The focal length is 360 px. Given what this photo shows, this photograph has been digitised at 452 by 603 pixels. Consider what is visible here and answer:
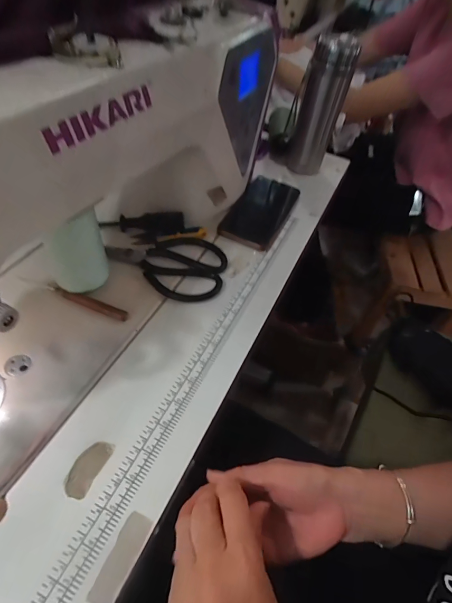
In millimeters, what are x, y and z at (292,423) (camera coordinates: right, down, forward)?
(199, 364, 1071)

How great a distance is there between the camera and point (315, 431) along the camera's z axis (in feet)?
3.474

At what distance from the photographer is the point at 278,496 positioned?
0.949ft

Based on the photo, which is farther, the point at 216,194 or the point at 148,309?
the point at 216,194

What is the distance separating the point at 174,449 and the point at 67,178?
0.237 m

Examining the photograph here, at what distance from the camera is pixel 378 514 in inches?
12.12

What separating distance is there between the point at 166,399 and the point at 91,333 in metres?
0.109

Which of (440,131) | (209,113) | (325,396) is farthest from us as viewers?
(325,396)

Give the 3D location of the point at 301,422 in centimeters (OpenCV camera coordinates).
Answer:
(22.8, 36.8, 109.1)

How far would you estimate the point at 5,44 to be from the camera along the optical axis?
0.847 feet

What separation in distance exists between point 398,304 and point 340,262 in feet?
1.944

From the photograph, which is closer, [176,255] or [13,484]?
[13,484]

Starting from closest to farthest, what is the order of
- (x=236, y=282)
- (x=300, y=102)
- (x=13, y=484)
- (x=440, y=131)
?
(x=13, y=484) → (x=236, y=282) → (x=300, y=102) → (x=440, y=131)

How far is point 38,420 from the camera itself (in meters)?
0.315

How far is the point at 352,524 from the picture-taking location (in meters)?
0.302

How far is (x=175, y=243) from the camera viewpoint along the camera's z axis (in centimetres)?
46.9

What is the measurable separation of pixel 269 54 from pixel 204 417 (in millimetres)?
445

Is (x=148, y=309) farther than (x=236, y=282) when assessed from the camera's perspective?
No

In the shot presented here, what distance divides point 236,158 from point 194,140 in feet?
0.305

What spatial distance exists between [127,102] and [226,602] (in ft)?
1.151

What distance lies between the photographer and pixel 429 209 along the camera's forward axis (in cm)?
95.0

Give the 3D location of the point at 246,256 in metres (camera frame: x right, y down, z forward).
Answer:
(0.027, -0.061, 0.483)

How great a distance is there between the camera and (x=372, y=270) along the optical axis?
1.454 metres
